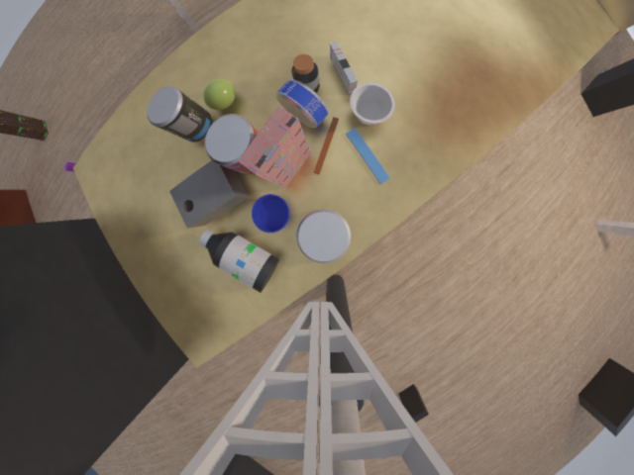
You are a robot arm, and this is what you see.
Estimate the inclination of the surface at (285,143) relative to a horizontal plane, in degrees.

Approximately 89 degrees

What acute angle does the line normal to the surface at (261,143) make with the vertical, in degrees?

Approximately 0 degrees

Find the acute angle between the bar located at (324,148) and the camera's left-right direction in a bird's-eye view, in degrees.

Approximately 71 degrees

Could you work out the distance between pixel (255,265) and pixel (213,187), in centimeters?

Approximately 13.5 cm

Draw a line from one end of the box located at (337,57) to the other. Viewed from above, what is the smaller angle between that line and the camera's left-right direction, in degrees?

Approximately 68 degrees

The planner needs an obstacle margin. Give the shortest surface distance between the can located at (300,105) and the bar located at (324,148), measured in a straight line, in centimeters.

Approximately 1.4 cm

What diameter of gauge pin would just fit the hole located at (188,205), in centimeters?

Approximately 2.0 cm

